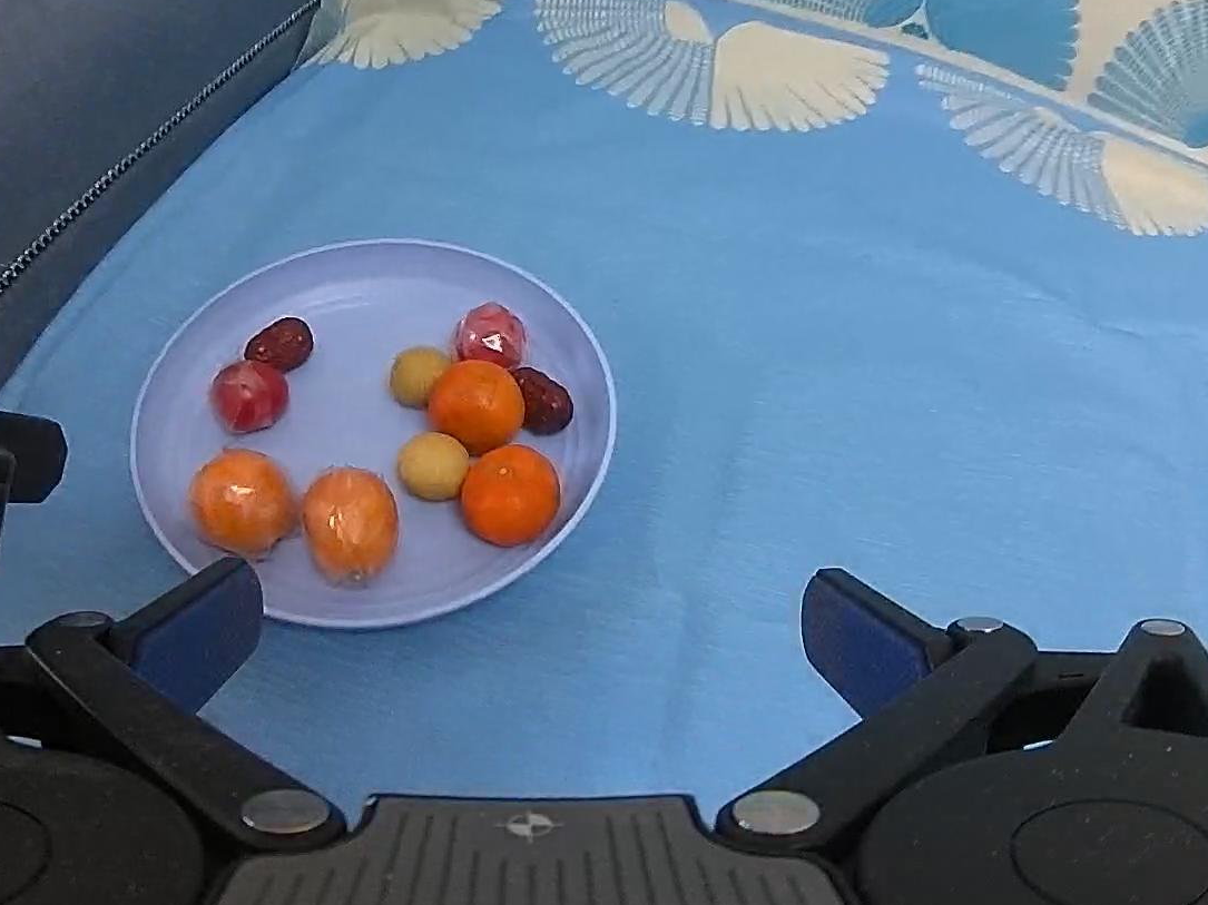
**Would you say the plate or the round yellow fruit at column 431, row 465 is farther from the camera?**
plate

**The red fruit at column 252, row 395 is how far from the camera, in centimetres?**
32.9

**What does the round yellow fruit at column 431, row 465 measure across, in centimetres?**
2.7

